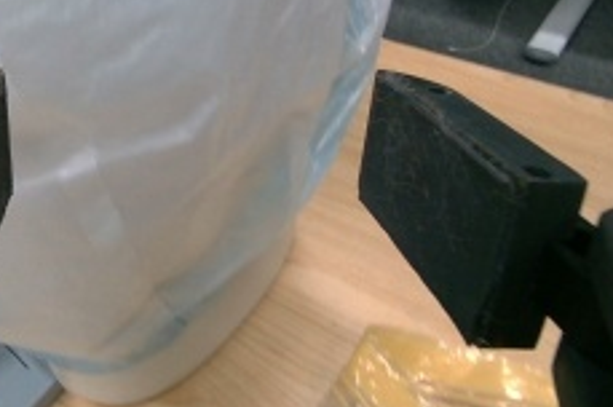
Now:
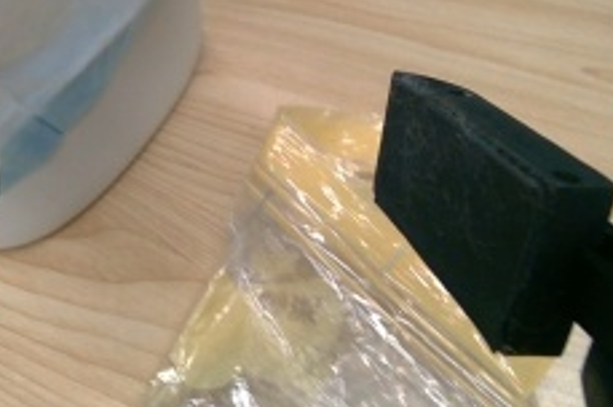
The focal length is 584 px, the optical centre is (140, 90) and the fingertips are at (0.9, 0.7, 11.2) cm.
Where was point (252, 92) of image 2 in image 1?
[335, 288]
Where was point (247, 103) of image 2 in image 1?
[330, 298]
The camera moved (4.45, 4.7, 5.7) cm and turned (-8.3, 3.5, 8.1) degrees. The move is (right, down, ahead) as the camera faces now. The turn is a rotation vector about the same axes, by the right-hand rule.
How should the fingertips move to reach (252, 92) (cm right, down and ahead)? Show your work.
In image 1: (335, 288)
Lens distortion: small
Without the rotation = (335, 288) rotated by (8.3, -3.5, -8.1) degrees = (309, 170)
Shift in y = 170 - 92 = 78 px
Pixels from centre = 170 - 90 = 80 px
Depth = (focal length * move down - pixels from centre * move ahead) / shift = (584 * 4.7 - 80 * 5.7) / 78 = (2744.8 - 456) / 78 = 2288.8 / 78 = 29.3 cm
Right of the camera = (x - centre x) * depth / focal length = (252 - 140) * 29.3 / 584 = 5.6 cm
Down from the camera = (y - centre y) * depth / focal length = (92 - 90) * 29.3 / 584 = 0.1 cm
Offset = (right, down, depth) - fingertips = (5.6, 0.1, 29.3) - (0.9, 0.7, 11.2) = (4.7, -0.6, 18.1) cm
Would the fingertips close on that exact spot? no
